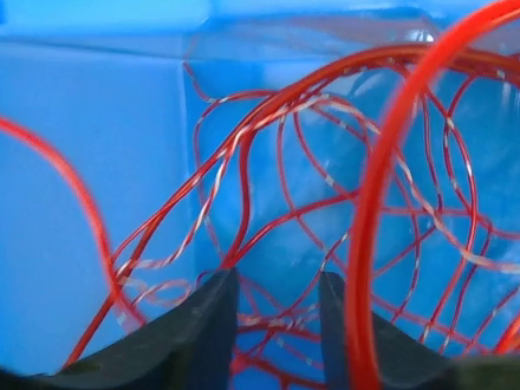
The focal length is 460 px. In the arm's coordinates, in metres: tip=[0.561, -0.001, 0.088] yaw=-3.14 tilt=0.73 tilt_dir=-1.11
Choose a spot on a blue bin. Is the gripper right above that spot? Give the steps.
Blue bin: pixel (75, 56)
Going straight down, the gripper lands at: (329, 235)
Offset right in the image: about -0.059 m
Offset up in the image: about 0.069 m
Image right, in the arm's axes = (cos(yaw), sin(yaw)) = (cos(-3.14), sin(-3.14)) = (-1.000, -0.002)
Image up, in the arm's axes = (-sin(yaw), cos(yaw)) = (0.002, -1.000)
Move = offset right * image right + offset up * image up = -0.059 * (-1.000, -0.002) + 0.069 * (0.002, -1.000) = (0.059, -0.069) m
Goal = tip + move = (0.561, -0.001) + (0.059, -0.069) = (0.620, -0.070) m
Distance to move = sqrt(0.059^2 + (-0.069)^2) = 0.091 m
Lined up (within 0.02 m)? 0.091 >= 0.02, so no
